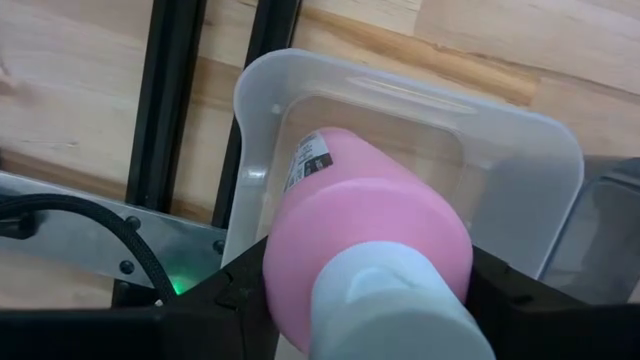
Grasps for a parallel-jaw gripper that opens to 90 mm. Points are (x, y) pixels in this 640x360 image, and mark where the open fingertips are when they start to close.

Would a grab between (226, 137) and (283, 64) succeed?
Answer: No

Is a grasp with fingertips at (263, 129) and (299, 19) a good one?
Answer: No

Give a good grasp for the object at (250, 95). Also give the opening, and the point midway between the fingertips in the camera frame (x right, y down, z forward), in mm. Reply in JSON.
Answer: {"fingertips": [[215, 74], [291, 129]], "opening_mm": 45, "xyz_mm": [-33, -39, 156]}

